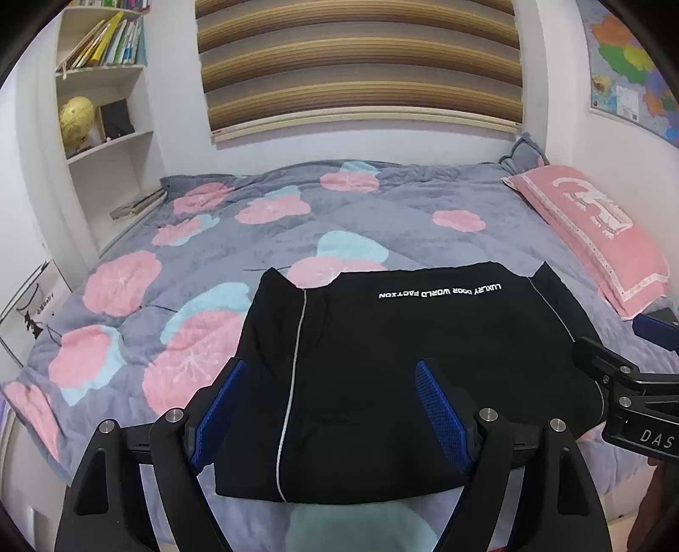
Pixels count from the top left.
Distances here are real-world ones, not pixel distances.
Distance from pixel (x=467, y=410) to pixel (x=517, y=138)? 1.366m.
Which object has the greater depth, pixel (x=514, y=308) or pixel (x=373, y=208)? Pixel (x=373, y=208).
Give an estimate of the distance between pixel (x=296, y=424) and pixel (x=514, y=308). 0.290m.
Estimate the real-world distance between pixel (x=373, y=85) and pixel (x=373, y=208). 0.552m.
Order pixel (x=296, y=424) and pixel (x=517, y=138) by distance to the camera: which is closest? Pixel (x=296, y=424).
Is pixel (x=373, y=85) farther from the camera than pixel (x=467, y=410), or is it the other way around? Pixel (x=373, y=85).
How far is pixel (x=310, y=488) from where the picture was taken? 0.174m.
